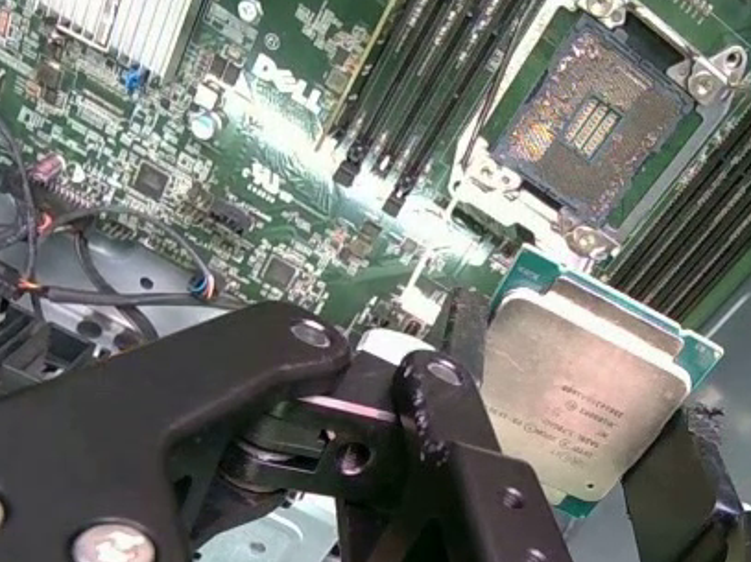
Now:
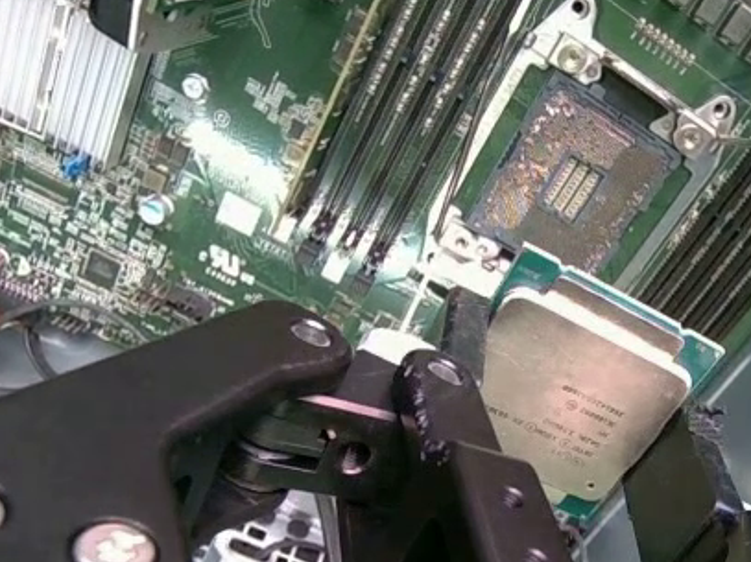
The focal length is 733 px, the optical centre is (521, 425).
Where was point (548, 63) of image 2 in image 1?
[577, 6]
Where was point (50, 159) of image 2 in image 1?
[110, 72]
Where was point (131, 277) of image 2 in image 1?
[178, 189]
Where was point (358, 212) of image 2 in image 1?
[393, 138]
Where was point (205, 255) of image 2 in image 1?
[248, 172]
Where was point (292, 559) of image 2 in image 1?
hidden
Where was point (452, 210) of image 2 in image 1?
[480, 142]
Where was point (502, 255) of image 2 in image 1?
[523, 186]
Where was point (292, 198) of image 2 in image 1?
[335, 119]
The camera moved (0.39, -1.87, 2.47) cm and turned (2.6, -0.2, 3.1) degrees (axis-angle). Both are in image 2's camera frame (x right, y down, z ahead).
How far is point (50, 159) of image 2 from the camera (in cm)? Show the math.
Match in image 1: (110, 72)
Lens distortion: small
Corrected for the turn = (110, 72) rotated by (-2.6, 0.2, -3.1) degrees = (104, 135)
Disparity in x = 104 − 50 = 54 px
Pixels from centre = 104 − 521 = -417 px
Depth = (focal length × move right − pixels from centre × move ahead) ÷ disparity = (733 × 0.39 − (-417) × 2.47) ÷ 54 = (285.87 − (-1029.99)) ÷ 54 = 1315.86 ÷ 54 = 24.4 cm
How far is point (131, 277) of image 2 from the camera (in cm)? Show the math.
Match in image 1: (178, 189)
Lens distortion: small
Corrected for the turn = (178, 189) rotated by (-2.6, 0.2, -3.1) degrees = (174, 244)
Disparity in x = 174 − 131 = 43 px
Pixels from centre = 174 − 521 = -347 px
Depth = (focal length × move right − pixels from centre × move ahead) ÷ disparity = (733 × 0.39 − (-347) × 2.47) ÷ 43 = (285.87 − (-857.09)) ÷ 43 = 1142.96 ÷ 43 = 26.6 cm
